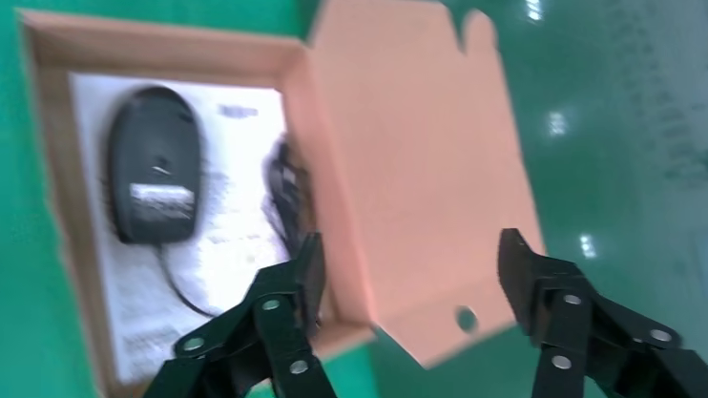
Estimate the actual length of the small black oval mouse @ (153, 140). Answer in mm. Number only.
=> 106
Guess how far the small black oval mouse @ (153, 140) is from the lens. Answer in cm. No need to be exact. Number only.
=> 27
